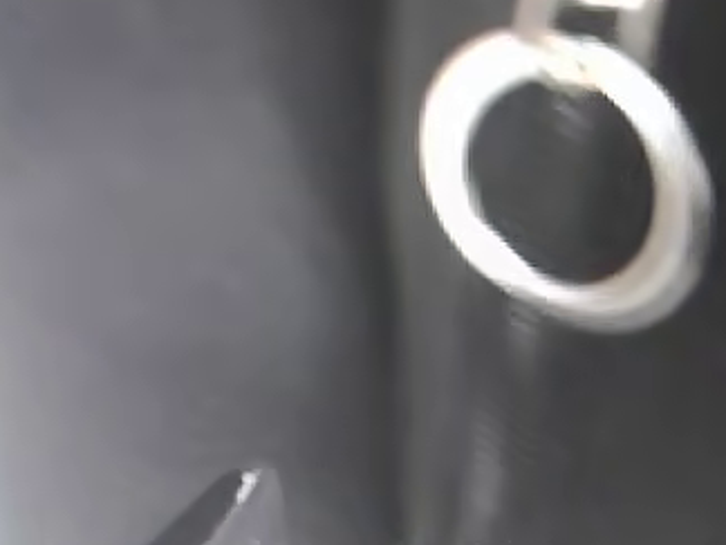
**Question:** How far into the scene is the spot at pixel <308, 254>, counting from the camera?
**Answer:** about 5.8 inches

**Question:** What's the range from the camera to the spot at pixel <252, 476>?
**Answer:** about 4.5 inches

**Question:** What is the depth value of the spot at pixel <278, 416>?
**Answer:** about 6.2 inches

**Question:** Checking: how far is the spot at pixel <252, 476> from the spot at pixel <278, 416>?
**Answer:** about 1.7 inches

